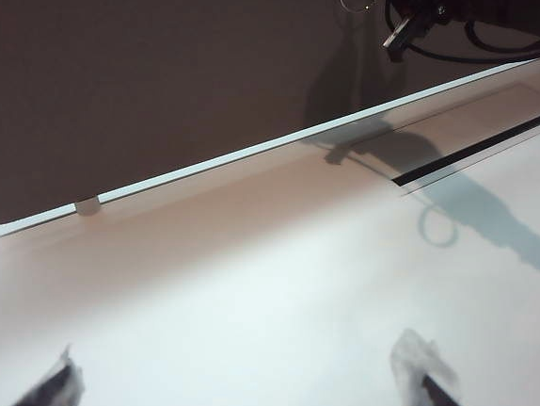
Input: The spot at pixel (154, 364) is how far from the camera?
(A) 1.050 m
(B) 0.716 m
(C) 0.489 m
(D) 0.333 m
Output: (D) 0.333 m
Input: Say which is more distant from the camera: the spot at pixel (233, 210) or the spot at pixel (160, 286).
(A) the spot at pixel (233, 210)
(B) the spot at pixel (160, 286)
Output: (A) the spot at pixel (233, 210)
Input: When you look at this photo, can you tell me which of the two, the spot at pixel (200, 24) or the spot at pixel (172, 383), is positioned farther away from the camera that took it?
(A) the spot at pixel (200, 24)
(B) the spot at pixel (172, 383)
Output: (A) the spot at pixel (200, 24)
